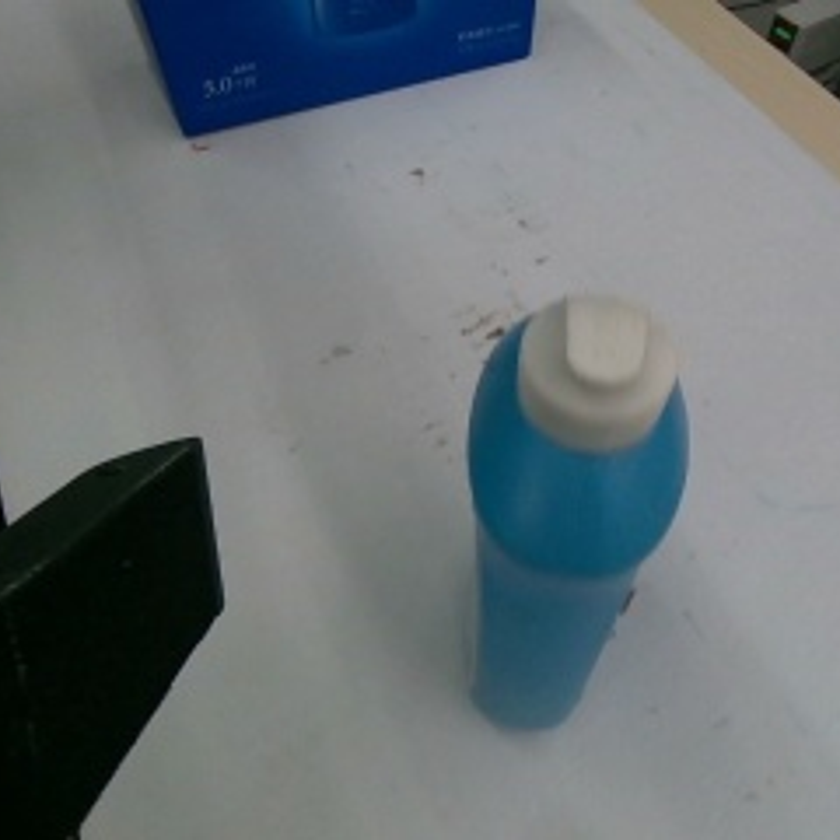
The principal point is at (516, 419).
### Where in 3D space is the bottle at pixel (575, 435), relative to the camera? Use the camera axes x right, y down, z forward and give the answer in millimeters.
(12, 3, 152)

